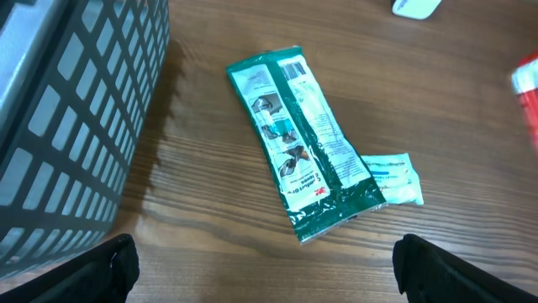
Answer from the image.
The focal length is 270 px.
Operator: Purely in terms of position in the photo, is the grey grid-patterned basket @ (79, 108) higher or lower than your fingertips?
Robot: higher
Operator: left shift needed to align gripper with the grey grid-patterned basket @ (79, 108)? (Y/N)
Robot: Y
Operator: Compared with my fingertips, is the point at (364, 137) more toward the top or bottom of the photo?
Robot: top
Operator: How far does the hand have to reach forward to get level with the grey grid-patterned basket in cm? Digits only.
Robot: 11.7
